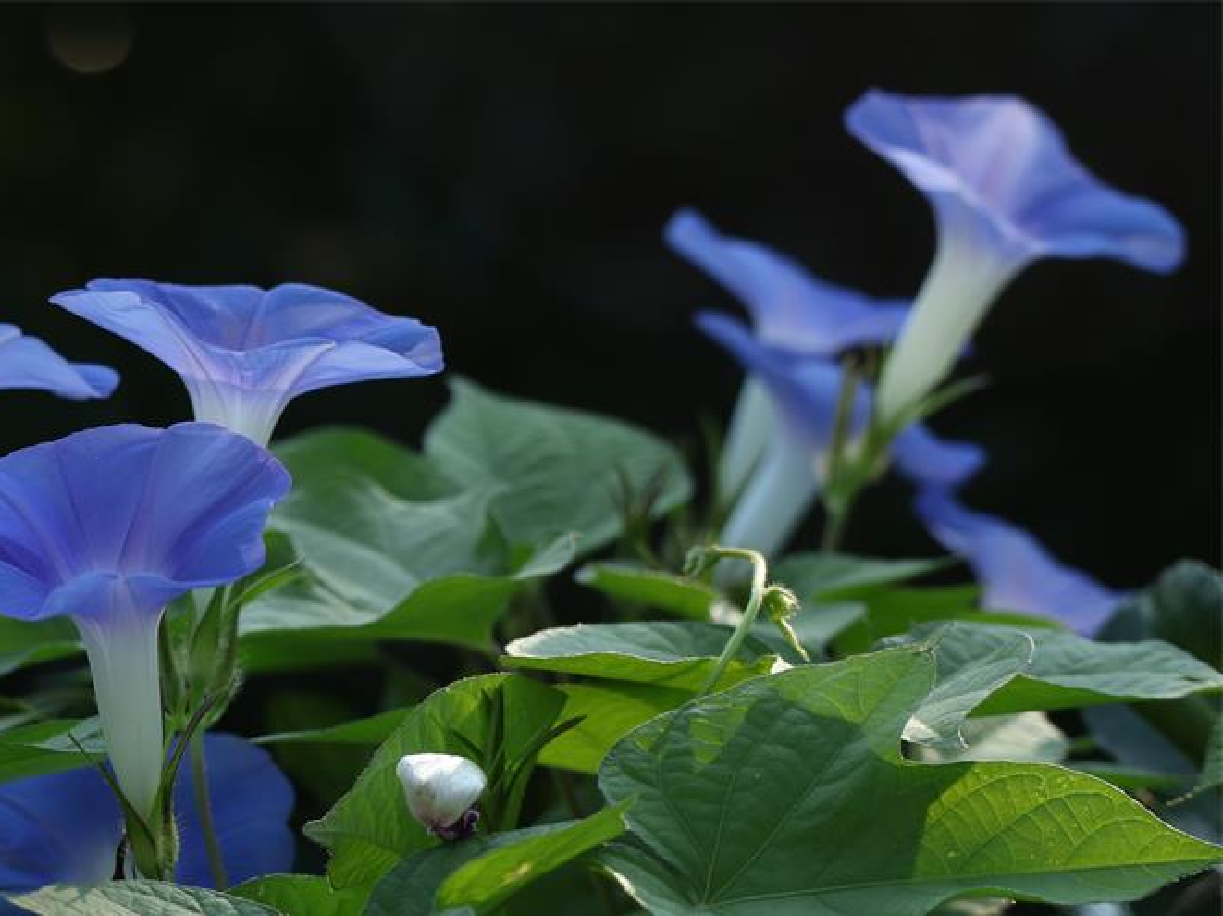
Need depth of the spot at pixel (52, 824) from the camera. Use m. 0.604 m
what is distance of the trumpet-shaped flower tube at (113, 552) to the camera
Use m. 0.534 m
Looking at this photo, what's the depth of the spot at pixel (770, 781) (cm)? 51.7 cm
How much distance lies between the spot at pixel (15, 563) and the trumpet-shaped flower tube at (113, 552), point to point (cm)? 2.0 cm
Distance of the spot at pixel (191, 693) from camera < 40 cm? no
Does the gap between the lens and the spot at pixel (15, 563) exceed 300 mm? yes
